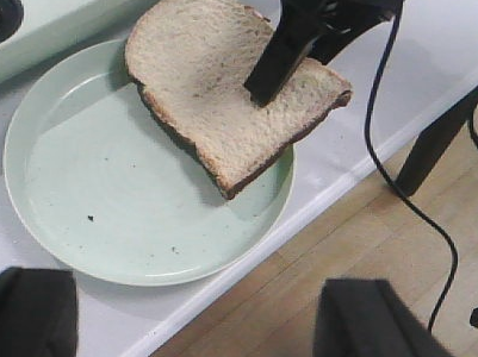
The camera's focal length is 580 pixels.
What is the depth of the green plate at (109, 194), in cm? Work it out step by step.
True span ≈ 17.5 cm
Edge pixels: (21, 105), (247, 250)
Span in the image = √((247 - 21)² + (250 - 105)²) = 269 px
Depth = focal length · true span / span in the image = 580 · 17.5 / 269 = 37.7 cm
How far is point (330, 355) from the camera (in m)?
0.103
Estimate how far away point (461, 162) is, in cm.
133.8
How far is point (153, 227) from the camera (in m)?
0.365
